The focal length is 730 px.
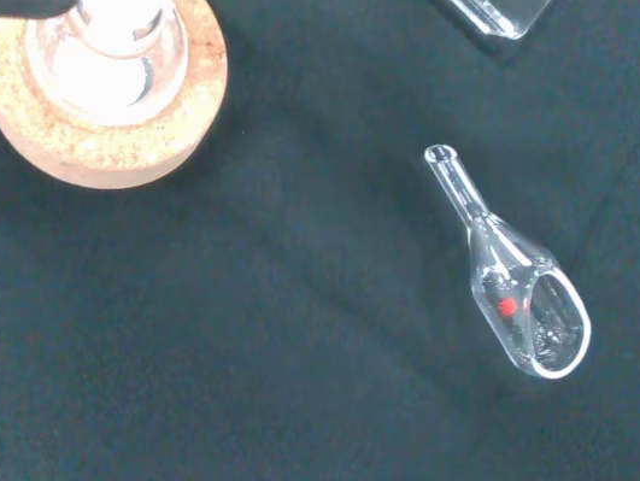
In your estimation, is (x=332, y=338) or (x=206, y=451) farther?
(x=332, y=338)

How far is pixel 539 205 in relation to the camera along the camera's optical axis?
328mm

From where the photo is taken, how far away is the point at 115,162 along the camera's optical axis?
23.9cm

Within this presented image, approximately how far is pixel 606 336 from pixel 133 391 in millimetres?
206

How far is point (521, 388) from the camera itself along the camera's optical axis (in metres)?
0.31

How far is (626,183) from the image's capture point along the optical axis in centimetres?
34.7

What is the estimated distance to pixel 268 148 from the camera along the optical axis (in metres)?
0.29

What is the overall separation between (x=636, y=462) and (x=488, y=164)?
5.73 inches

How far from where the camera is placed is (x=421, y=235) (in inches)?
12.04

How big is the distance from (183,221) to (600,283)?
188mm

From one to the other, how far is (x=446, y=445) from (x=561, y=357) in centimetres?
6.0

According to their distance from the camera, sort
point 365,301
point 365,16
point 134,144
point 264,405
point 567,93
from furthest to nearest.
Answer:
point 567,93, point 365,16, point 365,301, point 264,405, point 134,144

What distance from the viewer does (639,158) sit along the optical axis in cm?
35.2

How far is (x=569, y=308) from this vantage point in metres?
0.30

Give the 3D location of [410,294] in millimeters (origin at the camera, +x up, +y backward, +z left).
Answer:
(-22, -300, -37)

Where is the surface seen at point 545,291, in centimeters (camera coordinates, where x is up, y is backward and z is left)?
(-2.1, -30.0, -9.1)

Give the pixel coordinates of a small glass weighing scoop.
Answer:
(514,292)

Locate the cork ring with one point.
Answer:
(105, 151)

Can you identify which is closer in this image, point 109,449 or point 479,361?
point 109,449
